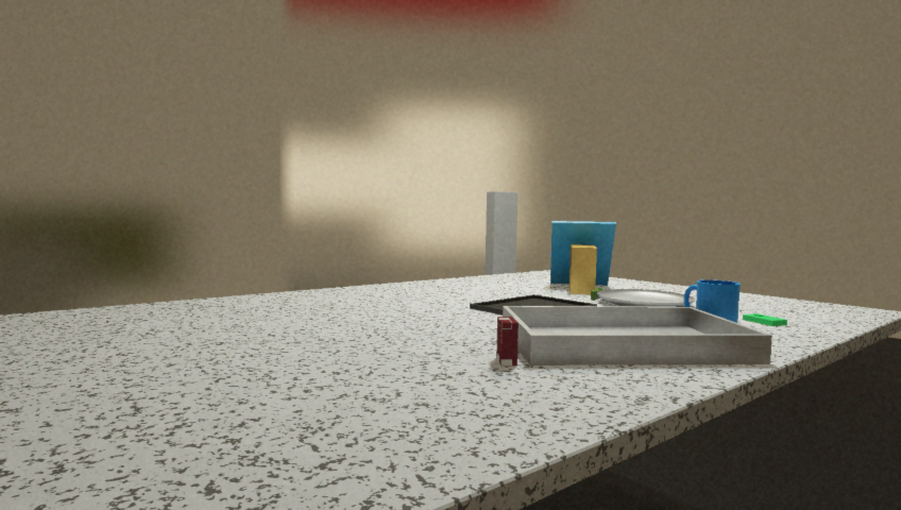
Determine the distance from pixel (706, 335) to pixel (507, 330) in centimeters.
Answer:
28.0 centimetres.
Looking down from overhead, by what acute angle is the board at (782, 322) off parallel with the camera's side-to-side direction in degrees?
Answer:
68°.
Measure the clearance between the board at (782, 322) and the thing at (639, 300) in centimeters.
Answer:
11.6 centimetres.
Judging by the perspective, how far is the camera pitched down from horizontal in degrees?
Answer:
4°.
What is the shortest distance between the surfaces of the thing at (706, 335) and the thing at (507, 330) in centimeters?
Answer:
1.8 centimetres.
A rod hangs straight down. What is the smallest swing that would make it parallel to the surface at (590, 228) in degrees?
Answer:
38°.
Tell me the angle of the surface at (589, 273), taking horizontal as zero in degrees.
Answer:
90°.
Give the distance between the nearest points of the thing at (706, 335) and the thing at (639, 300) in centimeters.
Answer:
17.4 centimetres.
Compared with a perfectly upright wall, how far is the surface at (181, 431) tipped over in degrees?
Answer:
90°.
